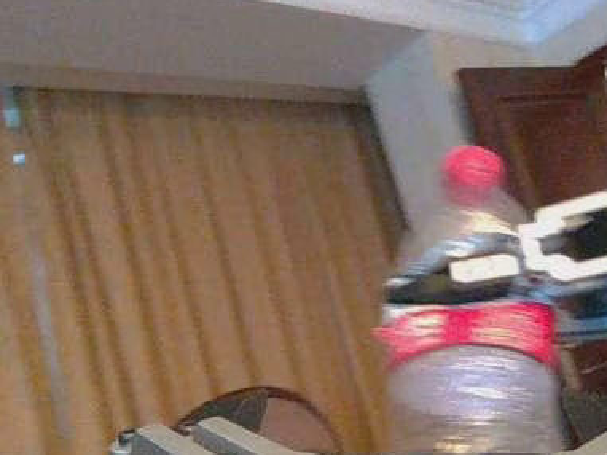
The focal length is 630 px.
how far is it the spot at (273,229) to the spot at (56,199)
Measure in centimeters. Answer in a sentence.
From the spot at (273,229) to the spot at (56,199) it is 88 centimeters.

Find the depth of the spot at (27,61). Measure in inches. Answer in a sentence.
The spot at (27,61) lies at roughly 87 inches from the camera.

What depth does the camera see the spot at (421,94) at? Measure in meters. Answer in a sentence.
Along the camera's viewing axis, the spot at (421,94) is 2.56 meters out.

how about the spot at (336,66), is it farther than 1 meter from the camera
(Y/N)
Y

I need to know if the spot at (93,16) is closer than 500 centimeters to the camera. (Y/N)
Y

